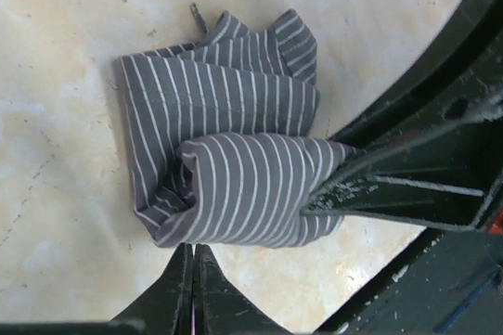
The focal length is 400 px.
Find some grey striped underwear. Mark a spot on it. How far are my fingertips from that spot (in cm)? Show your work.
Where the fingertips would meet: at (194, 254), depth ≈ 14.9 cm
Grey striped underwear: at (229, 167), depth ≈ 16.0 cm
Forward = object depth - fingertip depth = 16.0 - 14.9 = 1.1 cm
Right of the fingertips ≈ 1.4 cm
Down from the fingertips ≈ -3.3 cm
Distance = √(forward² + right² + down²) = √(1.1² + 1.4² + (-3.3)²) = 3.7 cm
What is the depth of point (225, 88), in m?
0.19
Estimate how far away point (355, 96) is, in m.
0.25
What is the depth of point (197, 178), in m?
0.15
